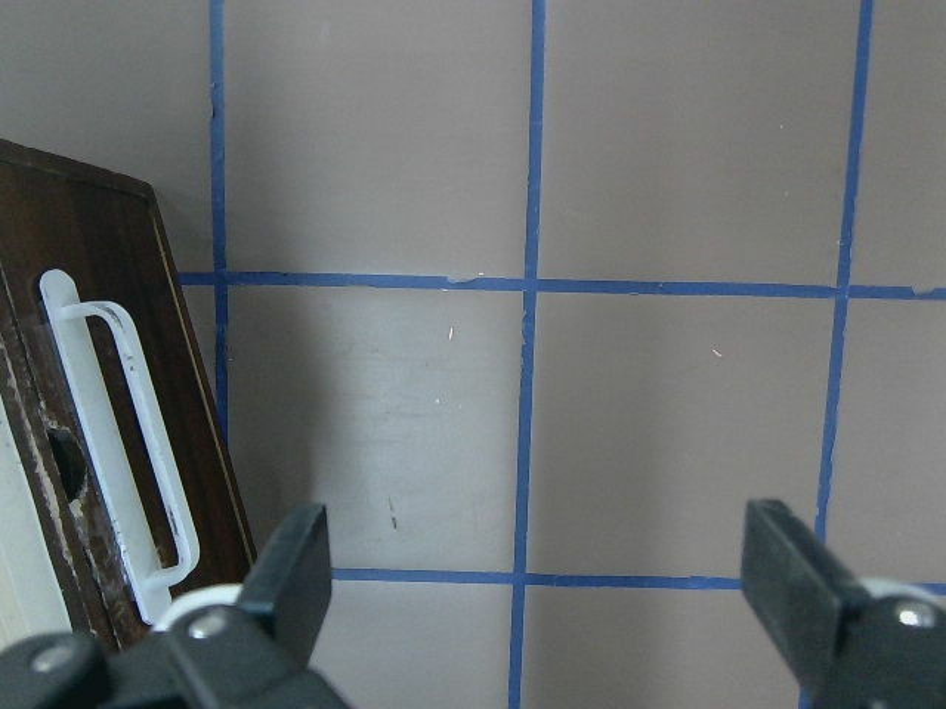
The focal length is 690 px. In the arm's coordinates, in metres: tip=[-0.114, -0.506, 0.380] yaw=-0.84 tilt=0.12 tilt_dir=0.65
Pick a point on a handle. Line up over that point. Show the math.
Handle: at (150, 579)
Where the gripper would land: (507, 358)
Offset right in the image ≈ -0.200 m
Offset up in the image ≈ -0.104 m
Image right, in the arm's axes = (cos(yaw), sin(yaw)) = (cos(-0.84), sin(-0.84)) = (0.667, -0.745)
Image up, in the arm's axes = (-sin(yaw), cos(yaw)) = (0.745, 0.667)
Move = offset right × image right + offset up × image up = -0.200 × (0.667, -0.745) + (-0.104) × (0.745, 0.667) = (-0.211, 0.080) m
New position = tip + move = (-0.114, -0.506) + (-0.211, 0.080) = (-0.325, -0.426) m
Distance to move = √((-0.211)² + 0.080²) = 0.226 m
Already lined up (within 0.02 m)? 0.226 ≥ 0.02, so no
